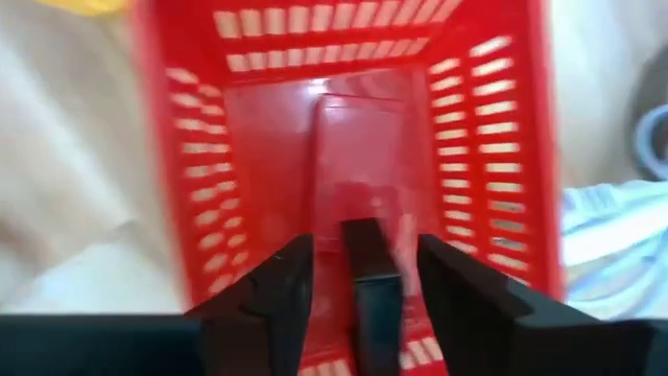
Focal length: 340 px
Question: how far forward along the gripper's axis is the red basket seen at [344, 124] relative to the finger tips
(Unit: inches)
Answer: Roughly 1.4 in.

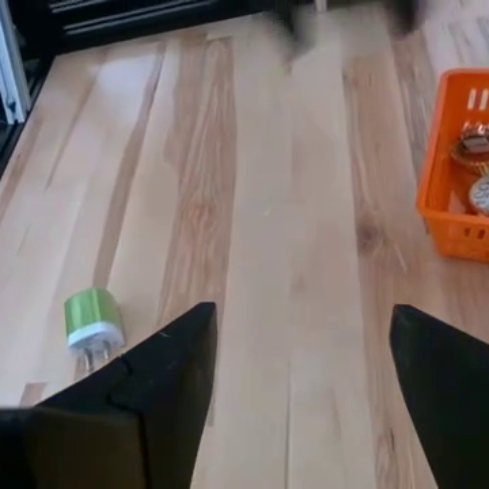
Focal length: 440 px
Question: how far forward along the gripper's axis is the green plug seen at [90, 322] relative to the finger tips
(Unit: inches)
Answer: Roughly 5.4 in.

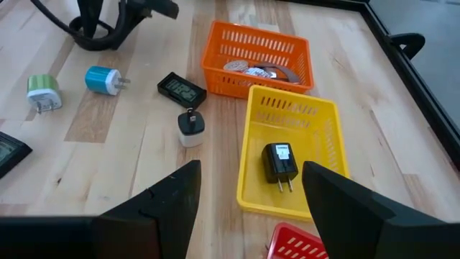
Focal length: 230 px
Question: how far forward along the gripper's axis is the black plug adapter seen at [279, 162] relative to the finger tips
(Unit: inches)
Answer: Roughly 5.4 in.

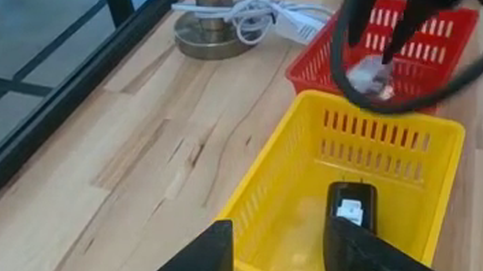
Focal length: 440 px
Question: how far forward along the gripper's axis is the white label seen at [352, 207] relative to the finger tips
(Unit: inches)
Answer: Roughly 6.0 in.

